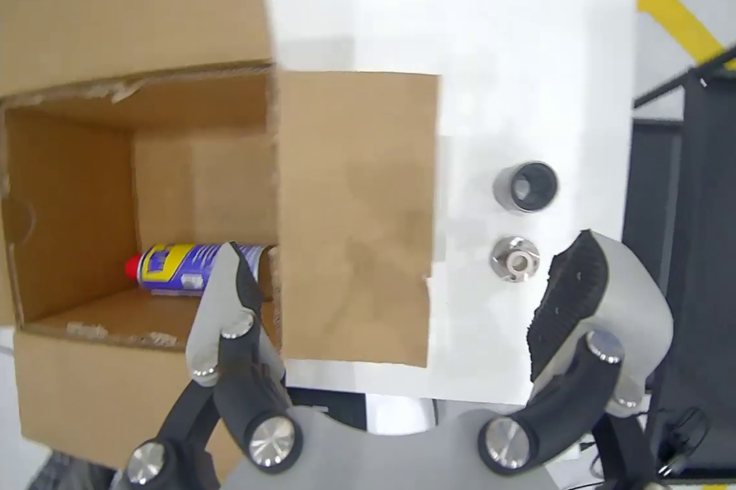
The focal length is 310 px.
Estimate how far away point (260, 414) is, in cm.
6.5
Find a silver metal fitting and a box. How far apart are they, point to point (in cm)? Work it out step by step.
Silver metal fitting: pixel (514, 258), depth ≈ 37.1 cm
Box: pixel (150, 114), depth ≈ 33.5 cm
Difference across the image ≈ 44.7 cm
Depth difference = 37.1 − 33.5 = 3.6 cm
Straight-line distance = √(difference across the image² + depth difference²) = √(44.7² + 3.6²) = 44.8 cm
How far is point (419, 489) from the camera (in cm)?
5.1
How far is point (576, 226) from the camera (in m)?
0.370
